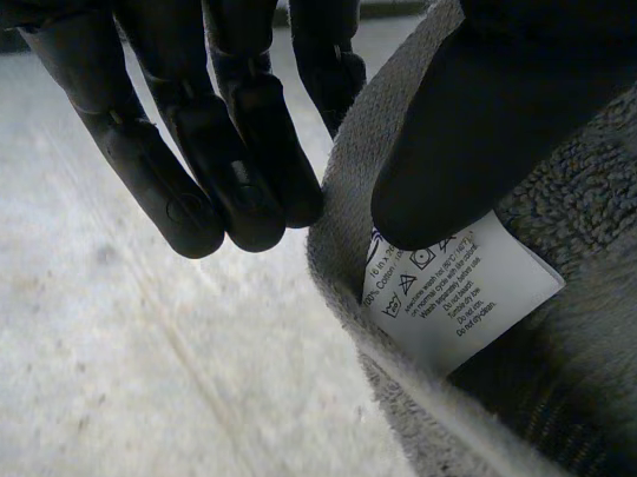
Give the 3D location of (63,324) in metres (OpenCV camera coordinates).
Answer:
(-0.400, 0.135, 0.705)

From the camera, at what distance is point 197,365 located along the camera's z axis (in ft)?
2.331

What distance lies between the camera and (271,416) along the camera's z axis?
2.251 feet

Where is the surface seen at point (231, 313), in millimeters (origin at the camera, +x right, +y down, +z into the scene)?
(-150, 131, 791)

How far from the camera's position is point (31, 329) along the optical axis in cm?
68.7

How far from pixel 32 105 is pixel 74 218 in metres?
0.376

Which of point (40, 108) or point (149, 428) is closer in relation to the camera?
point (149, 428)

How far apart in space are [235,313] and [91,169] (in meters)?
0.451

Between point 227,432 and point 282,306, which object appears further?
point 282,306

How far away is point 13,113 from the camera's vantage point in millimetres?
1002

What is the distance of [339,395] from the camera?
73.8cm

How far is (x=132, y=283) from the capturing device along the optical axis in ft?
2.569

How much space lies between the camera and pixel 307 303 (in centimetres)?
84.5

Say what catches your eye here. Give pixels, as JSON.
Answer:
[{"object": "white care label", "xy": [457, 290]}]

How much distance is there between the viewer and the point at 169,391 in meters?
0.672

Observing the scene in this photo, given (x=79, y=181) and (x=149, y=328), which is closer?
(x=149, y=328)

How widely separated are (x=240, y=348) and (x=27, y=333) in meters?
0.322

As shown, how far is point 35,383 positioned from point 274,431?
348 mm
